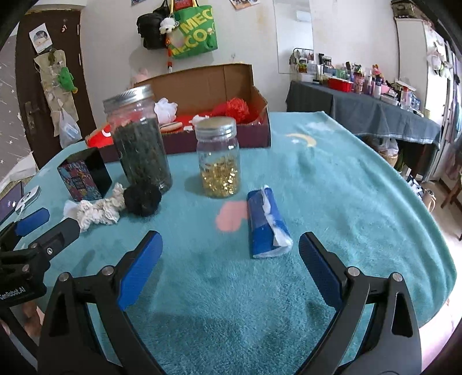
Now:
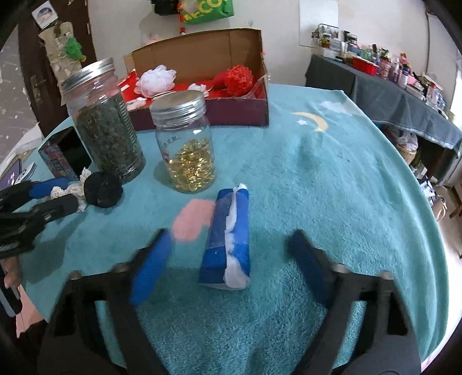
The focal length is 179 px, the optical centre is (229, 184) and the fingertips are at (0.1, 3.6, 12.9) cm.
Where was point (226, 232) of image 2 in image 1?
[265, 214]
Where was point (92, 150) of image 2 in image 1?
[129, 165]
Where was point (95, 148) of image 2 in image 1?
[134, 162]
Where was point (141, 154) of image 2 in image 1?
[169, 173]
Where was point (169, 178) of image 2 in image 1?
[202, 188]
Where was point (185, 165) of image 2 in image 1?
[219, 174]
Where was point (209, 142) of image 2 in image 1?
[236, 157]
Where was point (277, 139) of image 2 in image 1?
[279, 154]
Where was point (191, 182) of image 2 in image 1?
[225, 188]
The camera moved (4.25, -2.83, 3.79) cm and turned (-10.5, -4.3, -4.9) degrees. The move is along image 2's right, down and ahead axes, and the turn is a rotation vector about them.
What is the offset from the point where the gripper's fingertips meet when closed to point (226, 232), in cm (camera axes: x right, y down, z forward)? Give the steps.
Match in image 1: (265, 214)
Lens distortion: small
Without the rotation = (265, 214) rotated by (10.5, 4.3, 4.9) degrees = (277, 185)
Parallax in x = 277 − 226 = 51 px
Pixels from centre = 277 − 229 = 48 px
Depth = (focal length × move right − pixels from centre × move ahead) / parallax = (179 × 4.25 − 48 × 3.79) / 51 = (760.75 − 181.92) / 51 = 578.83 / 51 = 11.3 cm
Right of the camera = (x − centre x) × depth / focal length = (226 − 229) × 11.3 / 179 = -0.2 cm
Down from the camera = (y − centre y) × depth / focal length = (232 − 184) × 11.3 / 179 = 3.0 cm
Offset = (right, down, depth) − fingertips = (-0.2, 3.0, 11.3) − (0.1, 3.6, 12.9) = (-0.3, -0.6, -1.6) cm
If I closed now, would that point be between the fingertips? yes
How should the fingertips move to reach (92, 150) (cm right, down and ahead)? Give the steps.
Match in image 1: (129, 165)
Lens distortion: too large to triangulate
Estimated depth ≈ 13.4 cm
Right of the camera ≈ -13.4 cm
Down from the camera ≈ -3.3 cm
Offset = (right, down, depth) − fingertips = (-13.4, -3.3, 13.4) − (0.1, 3.6, 12.9) = (-13.5, -6.9, 0.5) cm
If I closed now, would that point be between the fingertips? no
